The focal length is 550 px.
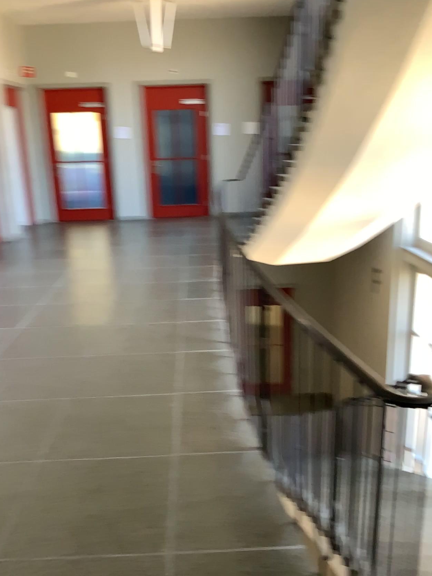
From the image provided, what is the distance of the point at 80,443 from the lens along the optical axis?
2.90 m

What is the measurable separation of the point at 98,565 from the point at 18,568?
302 mm

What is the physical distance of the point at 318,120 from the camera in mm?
4087

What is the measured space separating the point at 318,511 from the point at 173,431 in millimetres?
1388

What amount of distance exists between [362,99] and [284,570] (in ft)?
9.86

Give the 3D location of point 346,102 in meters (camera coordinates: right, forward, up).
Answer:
(0.91, 3.84, 1.30)

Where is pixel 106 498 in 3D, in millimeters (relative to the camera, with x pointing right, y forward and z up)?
(-490, 2475, -938)

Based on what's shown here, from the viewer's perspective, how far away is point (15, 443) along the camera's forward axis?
115 inches

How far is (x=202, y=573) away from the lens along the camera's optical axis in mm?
2047

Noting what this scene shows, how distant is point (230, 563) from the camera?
82.4 inches

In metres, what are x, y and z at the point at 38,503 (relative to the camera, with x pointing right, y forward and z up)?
(-0.78, 2.45, -0.95)

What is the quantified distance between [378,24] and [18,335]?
3426 millimetres

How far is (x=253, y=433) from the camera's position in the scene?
3.00 meters

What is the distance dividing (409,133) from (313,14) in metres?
1.26

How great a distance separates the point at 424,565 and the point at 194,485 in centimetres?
113

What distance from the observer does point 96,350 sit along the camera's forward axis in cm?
413

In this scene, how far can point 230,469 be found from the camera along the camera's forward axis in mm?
2669

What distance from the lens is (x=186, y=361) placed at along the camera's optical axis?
393 cm
